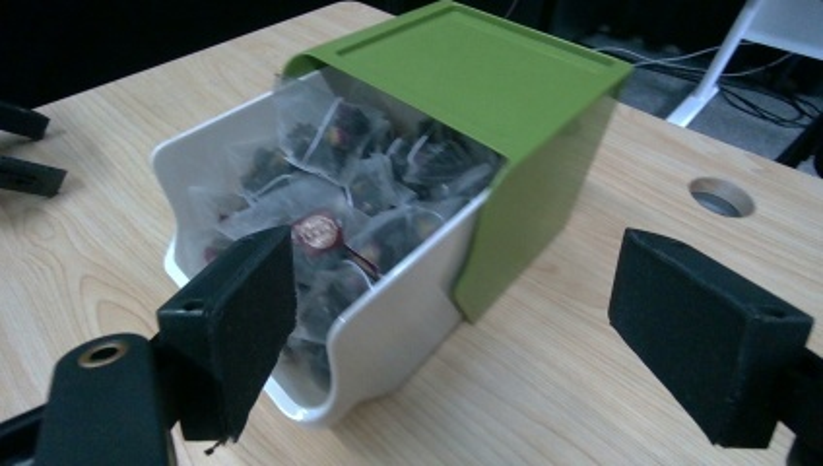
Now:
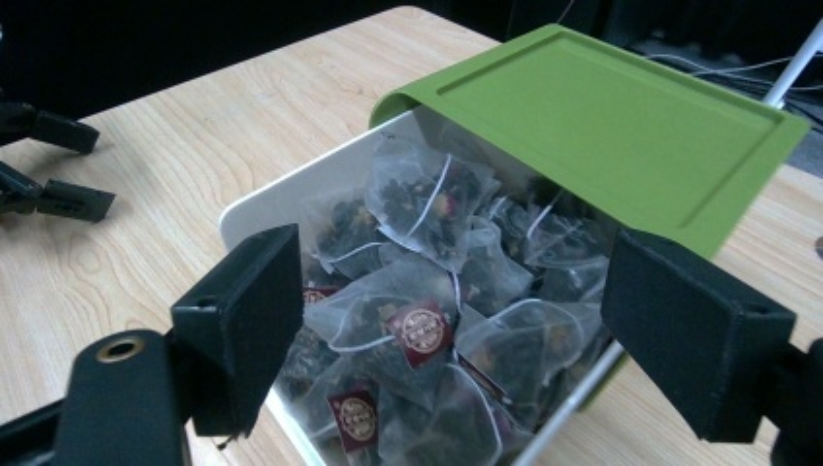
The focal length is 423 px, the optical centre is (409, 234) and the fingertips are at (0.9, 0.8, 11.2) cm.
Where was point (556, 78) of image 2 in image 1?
[441, 41]
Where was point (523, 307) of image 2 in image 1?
[399, 210]
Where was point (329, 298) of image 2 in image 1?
[241, 212]
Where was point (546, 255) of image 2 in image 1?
[420, 172]
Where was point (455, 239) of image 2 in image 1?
[346, 163]
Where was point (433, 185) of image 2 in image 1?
[326, 120]
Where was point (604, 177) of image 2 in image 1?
[463, 108]
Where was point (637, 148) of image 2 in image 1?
[495, 88]
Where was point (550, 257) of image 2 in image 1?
[424, 173]
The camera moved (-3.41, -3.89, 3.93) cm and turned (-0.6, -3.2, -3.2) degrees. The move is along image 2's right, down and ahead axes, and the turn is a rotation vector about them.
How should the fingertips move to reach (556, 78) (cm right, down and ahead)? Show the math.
Same point in image 1: (441, 41)
Lens distortion: small
With the camera's turn undone = (441, 41) rotated by (0.6, 3.2, 3.2) degrees = (476, 37)
Disparity in x = 476 - 556 = -80 px
Pixels from centre = 476 - 409 = 67 px
Depth = (focal length * move right - pixels from centre * move ahead) / disparity = (423 * (-3.41) - 67 * 3.93) / (-80) = (-1442.43 - 263.31) / (-80) = -1705.74 / (-80) = 21.3 cm
Right of the camera = (x - centre x) * depth / focal length = (556 - 409) * 21.3 / 423 = 7.4 cm
Down from the camera = (y - centre y) * depth / focal length = (78 - 234) * 21.3 / 423 = -7.9 cm
From the fingertips = (right, down, depth) - fingertips = (7.4, -7.9, 21.3) - (0.9, 0.8, 11.2) = (6.5, -8.7, 10.1) cm
Between the fingers? no
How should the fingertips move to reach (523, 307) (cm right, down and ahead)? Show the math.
Same point in image 1: (399, 210)
Lens distortion: small
With the camera's turn undone = (399, 210) rotated by (0.6, 3.2, 3.2) degrees = (424, 206)
Disparity in y = 206 - 307 = -101 px
Pixels from centre = 206 - 234 = -28 px
Depth = (focal length * move down - pixels from centre * move ahead) / disparity = (423 * (-3.89) - (-28) * 3.93) / (-101) = (-1645.47 - (-110.04)) / (-101) = -1535.43 / (-101) = 15.2 cm
Right of the camera = (x - centre x) * depth / focal length = (523 - 409) * 15.2 / 423 = 4.1 cm
Down from the camera = (y - centre y) * depth / focal length = (307 - 234) * 15.2 / 423 = 2.6 cm
From the fingertips = (right, down, depth) - fingertips = (4.1, 2.6, 15.2) - (0.9, 0.8, 11.2) = (3.2, 1.8, 4.0) cm
Between the fingers? no
